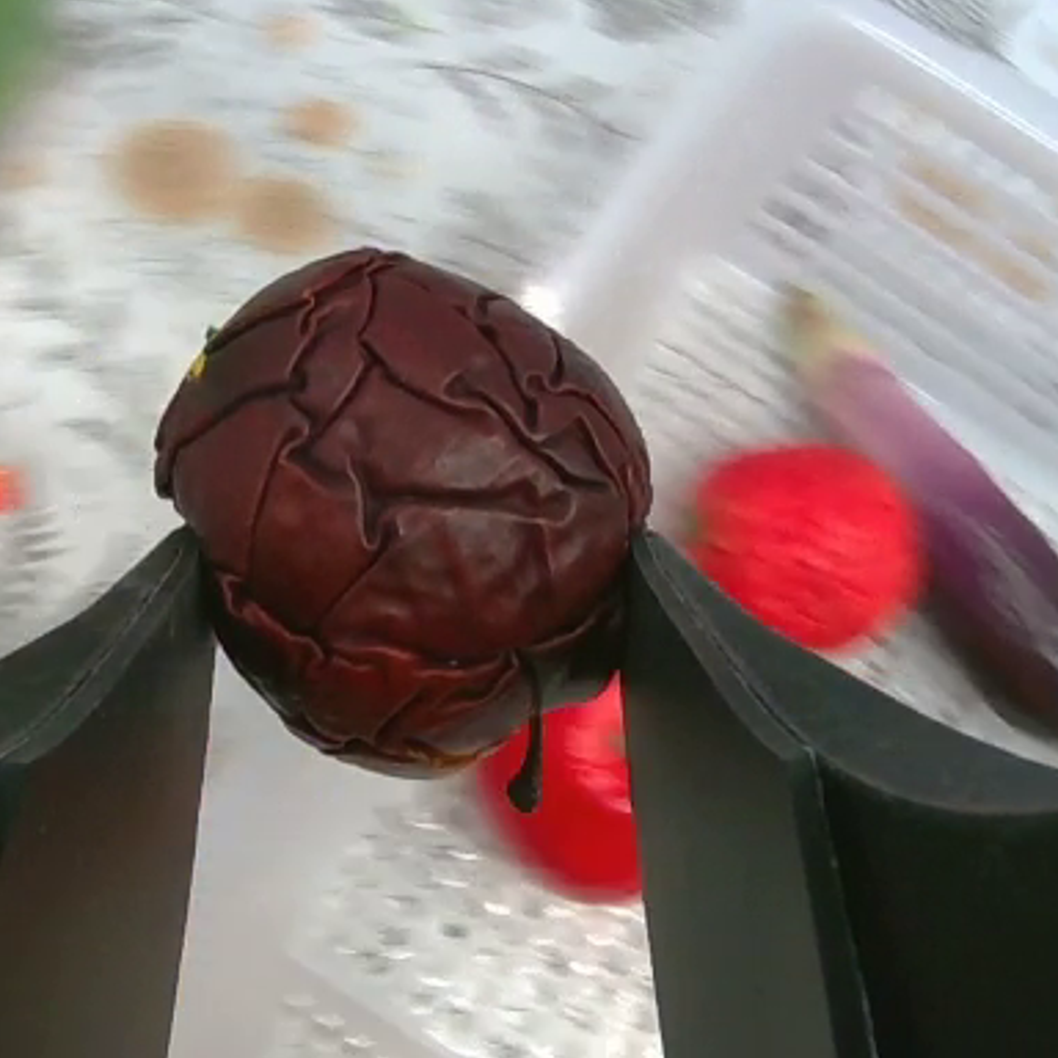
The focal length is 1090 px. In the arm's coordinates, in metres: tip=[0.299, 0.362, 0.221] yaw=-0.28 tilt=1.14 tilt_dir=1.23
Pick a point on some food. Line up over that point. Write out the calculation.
Food: pixel (406, 472)
Going straight down, the gripper lands at: (423, 556)
Error right in the image ≈ -0.006 m
Error up in the image ≈ 0.006 m
Image right, in the arm's axes = (cos(yaw), sin(yaw)) = (cos(-0.28), sin(-0.28)) = (0.961, -0.276)
Image up, in the arm's axes = (-sin(yaw), cos(yaw)) = (0.276, 0.961)
Move = error right * image right + error up * image up = -0.006 * (0.961, -0.276) + 0.006 * (0.276, 0.961) = (-0.004, 0.007) m
Target = tip + move = (0.299, 0.362) + (-0.004, 0.007) = (0.295, 0.369) m
Length of the move = sqrt((-0.004)^2 + 0.007^2) = 0.008 m
Lined up already (within 0.02 m)? 0.008 < 0.02, so yes
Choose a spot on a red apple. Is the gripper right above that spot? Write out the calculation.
Red apple: pixel (577, 844)
Going straight down, the gripper lands at: (423, 556)
Error right in the image ≈ 0.061 m
Error up in the image ≈ -0.055 m
Image right, in the arm's axes = (cos(yaw), sin(yaw)) = (cos(-0.28), sin(-0.28)) = (0.961, -0.276)
Image up, in the arm's axes = (-sin(yaw), cos(yaw)) = (0.276, 0.961)
Move = error right * image right + error up * image up = 0.061 * (0.961, -0.276) + (-0.055) * (0.276, 0.961) = (0.043, -0.070) m
Target = tip + move = (0.299, 0.362) + (0.043, -0.070) = (0.342, 0.292) m
Length of the move = sqrt(0.043^2 + (-0.070)^2) = 0.082 m
Lined up (within 0.02 m)? 0.082 >= 0.02, so no
